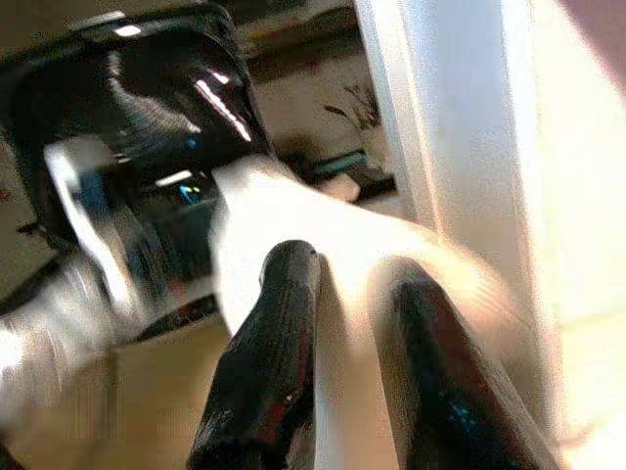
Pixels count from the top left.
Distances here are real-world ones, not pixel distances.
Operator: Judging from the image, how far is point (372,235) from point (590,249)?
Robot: About 0.199 metres
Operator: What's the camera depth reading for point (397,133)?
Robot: About 0.358 metres
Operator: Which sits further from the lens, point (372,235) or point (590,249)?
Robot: Point (590,249)
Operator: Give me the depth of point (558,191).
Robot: About 0.229 metres
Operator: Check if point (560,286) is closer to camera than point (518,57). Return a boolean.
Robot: False
